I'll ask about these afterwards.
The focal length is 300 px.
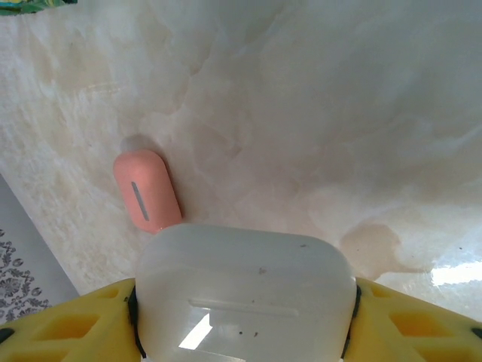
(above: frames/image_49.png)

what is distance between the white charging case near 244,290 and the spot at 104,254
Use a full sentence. The white charging case near 244,290 and the spot at 104,254 are 0.314 meters apart.
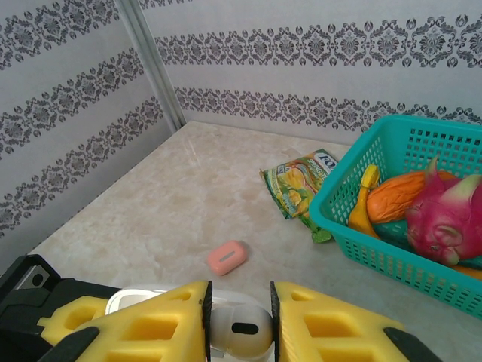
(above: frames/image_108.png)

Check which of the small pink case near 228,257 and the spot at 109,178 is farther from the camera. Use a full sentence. Given the small pink case near 228,257 and the spot at 109,178, the farther one from the lens is the spot at 109,178.
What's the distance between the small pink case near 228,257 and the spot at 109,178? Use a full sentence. Between the small pink case near 228,257 and the spot at 109,178, the distance is 0.477 meters.
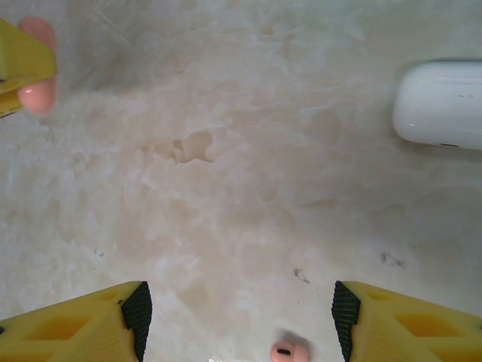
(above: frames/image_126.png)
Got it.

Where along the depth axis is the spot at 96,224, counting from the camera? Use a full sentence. The range from the camera to the spot at 96,224 is 0.275 meters.
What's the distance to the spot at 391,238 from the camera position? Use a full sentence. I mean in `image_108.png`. The scene depth at the spot at 391,238 is 0.432 meters.
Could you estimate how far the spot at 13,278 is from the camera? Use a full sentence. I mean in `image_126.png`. The camera is separated from the spot at 13,278 by 0.315 meters.
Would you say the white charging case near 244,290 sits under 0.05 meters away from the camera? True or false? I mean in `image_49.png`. false
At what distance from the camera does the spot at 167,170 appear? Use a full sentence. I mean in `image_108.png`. Looking through the camera, the spot at 167,170 is about 0.713 meters away.
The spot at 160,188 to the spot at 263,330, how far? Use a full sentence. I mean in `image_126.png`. The spot at 160,188 and the spot at 263,330 sit about 0.136 meters from each other.
